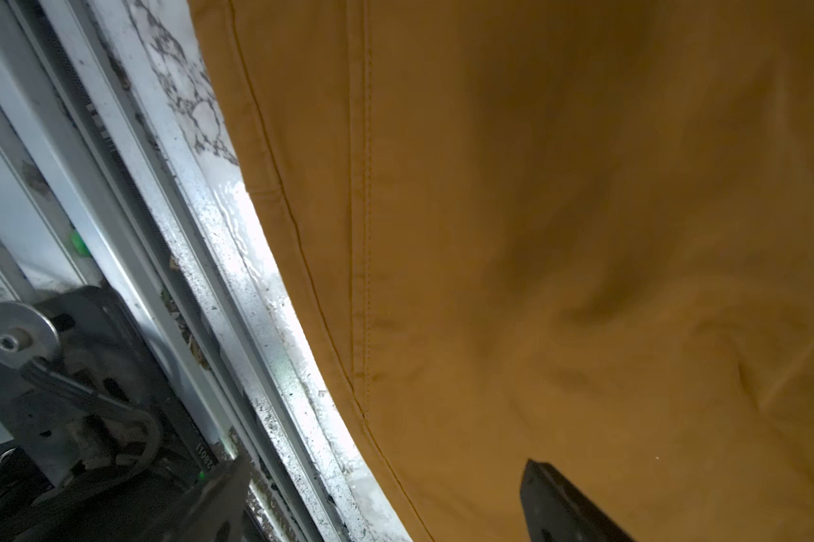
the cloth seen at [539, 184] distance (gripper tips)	10.8 centimetres
